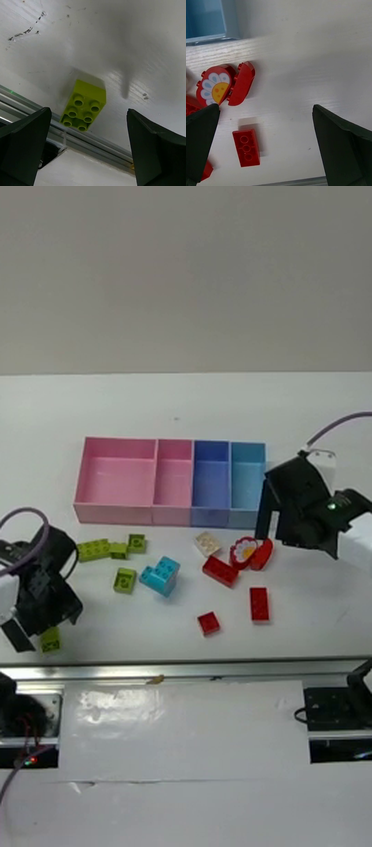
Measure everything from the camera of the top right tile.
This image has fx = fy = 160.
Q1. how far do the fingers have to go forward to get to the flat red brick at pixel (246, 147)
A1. 1.0cm

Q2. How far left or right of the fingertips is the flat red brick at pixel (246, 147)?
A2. 3.4cm left

